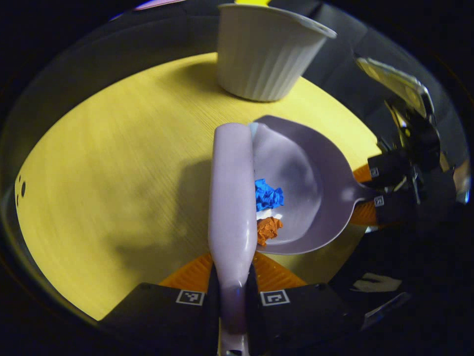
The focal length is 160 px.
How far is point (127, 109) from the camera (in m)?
0.25
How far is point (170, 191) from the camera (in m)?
0.21
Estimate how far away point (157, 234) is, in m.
0.19
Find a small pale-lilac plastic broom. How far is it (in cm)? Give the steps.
Location: (232, 198)
Endpoints: (208, 238), (256, 240)
Size in pixels = √((256 − 208)² + (240 − 238)²) = 48 px
Actual size ≈ 3.3 cm
Distance = focal length × actual size ÷ size in pixels = 160 × 3.3 ÷ 48 = 11.0 cm
